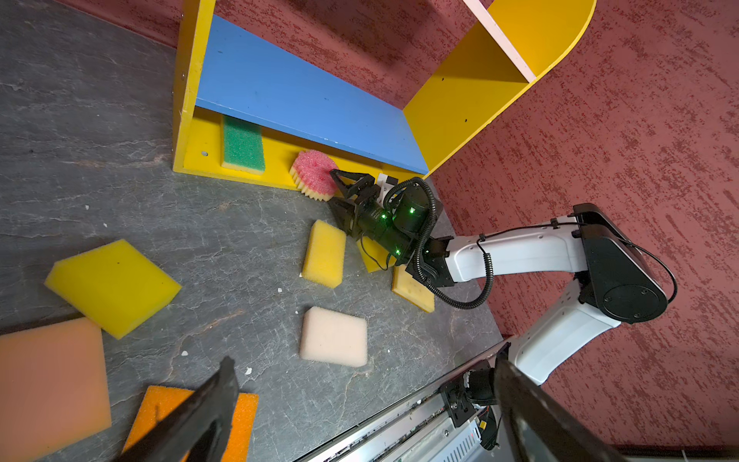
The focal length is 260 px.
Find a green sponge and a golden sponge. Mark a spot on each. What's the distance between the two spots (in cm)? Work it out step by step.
Green sponge: pixel (242, 133), depth ≈ 48.8 cm
Golden sponge: pixel (412, 292), depth ≈ 58.3 cm
Offset across the image ≈ 44.9 cm
Depth offset = 58.3 − 48.8 = 9.5 cm
Straight-line distance = √(offset across the image² + depth offset²) = √(44.9² + 9.5²) = 45.9 cm
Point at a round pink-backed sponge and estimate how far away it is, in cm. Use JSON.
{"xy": [311, 169], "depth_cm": 53.8}
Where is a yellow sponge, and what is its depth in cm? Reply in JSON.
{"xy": [109, 281], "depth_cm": 27.1}
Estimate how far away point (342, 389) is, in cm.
41.2
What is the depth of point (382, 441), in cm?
41.1
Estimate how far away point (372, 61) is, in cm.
71.2
